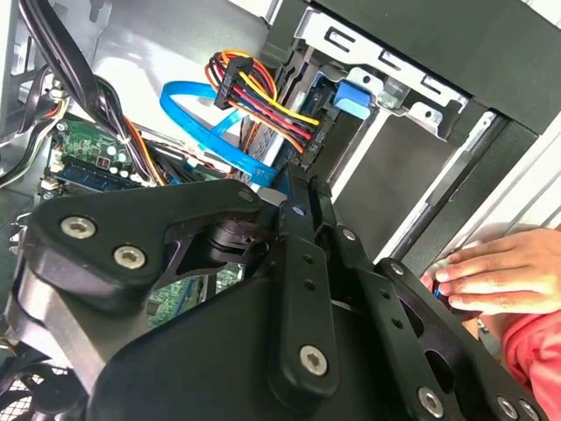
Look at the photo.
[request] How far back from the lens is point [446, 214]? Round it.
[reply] 18 cm
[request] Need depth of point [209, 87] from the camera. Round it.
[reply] 18 cm
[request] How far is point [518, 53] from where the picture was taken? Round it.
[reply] 14 cm
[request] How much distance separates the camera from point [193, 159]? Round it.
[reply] 27 cm
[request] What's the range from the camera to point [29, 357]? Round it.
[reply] 34 cm
